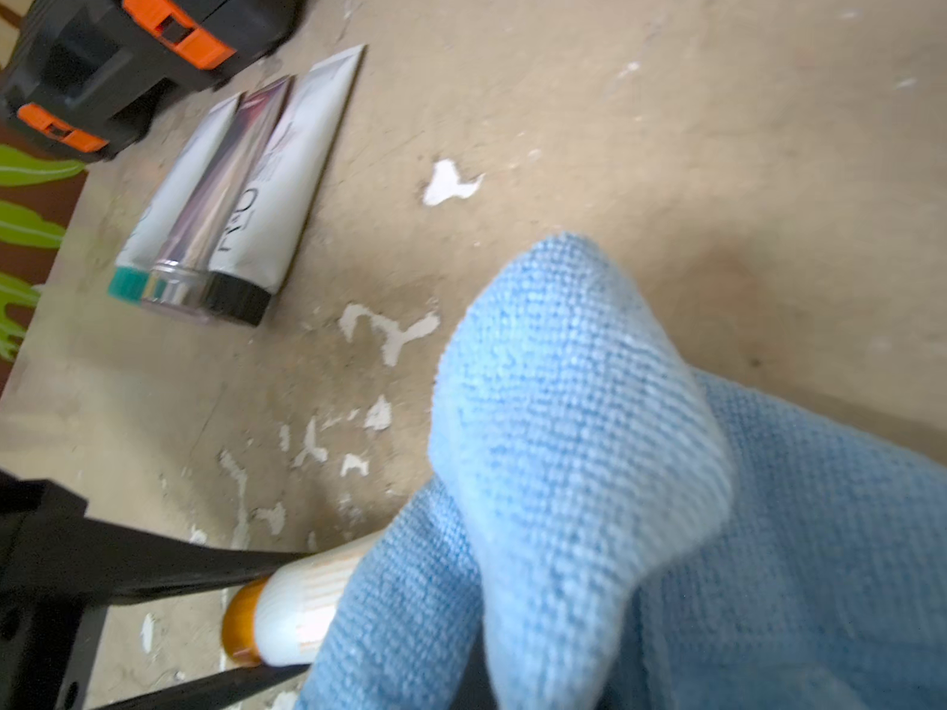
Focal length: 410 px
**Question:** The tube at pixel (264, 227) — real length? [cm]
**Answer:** I'd put the tube at pixel (264, 227) at 16.0 cm.

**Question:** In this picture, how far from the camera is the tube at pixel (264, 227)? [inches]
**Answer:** 8.0 in from the camera.

